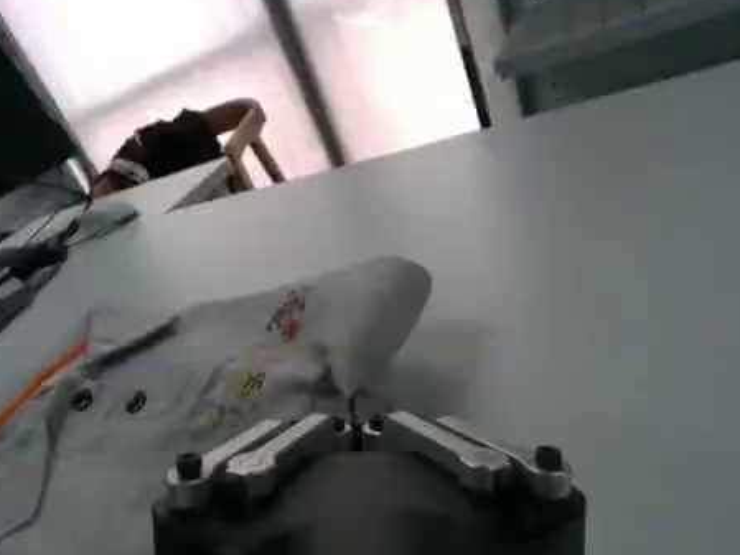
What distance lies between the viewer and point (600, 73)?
1289 millimetres

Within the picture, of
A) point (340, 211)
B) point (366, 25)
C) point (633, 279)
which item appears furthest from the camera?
point (366, 25)

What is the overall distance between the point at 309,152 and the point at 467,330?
178.9 cm

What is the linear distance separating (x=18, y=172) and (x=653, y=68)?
1330 millimetres

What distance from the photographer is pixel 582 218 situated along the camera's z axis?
337 millimetres

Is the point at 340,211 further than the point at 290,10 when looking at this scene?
No

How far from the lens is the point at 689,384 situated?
8.31 inches

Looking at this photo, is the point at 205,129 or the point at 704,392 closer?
the point at 704,392

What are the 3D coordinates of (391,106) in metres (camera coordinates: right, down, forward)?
(0.066, -0.550, 1.779)

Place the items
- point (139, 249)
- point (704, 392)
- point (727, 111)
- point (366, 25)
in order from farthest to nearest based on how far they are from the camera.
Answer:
1. point (366, 25)
2. point (139, 249)
3. point (727, 111)
4. point (704, 392)

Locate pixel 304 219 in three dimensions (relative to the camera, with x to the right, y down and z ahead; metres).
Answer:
(-0.063, -0.054, 0.516)

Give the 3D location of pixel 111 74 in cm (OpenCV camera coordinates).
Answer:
(-100.6, -78.6, 207.0)

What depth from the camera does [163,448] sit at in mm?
261

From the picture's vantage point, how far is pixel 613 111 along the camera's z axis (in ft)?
1.501

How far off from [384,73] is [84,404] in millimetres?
1587

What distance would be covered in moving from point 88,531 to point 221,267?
289 mm

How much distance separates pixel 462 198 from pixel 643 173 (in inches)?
4.86

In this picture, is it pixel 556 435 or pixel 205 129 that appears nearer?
pixel 556 435

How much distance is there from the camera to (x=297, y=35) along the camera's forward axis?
5.712ft

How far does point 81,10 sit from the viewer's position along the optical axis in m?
1.949

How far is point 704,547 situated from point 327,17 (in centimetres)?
176.8

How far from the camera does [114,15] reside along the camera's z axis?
1.916m

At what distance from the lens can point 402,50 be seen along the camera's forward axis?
5.454 ft
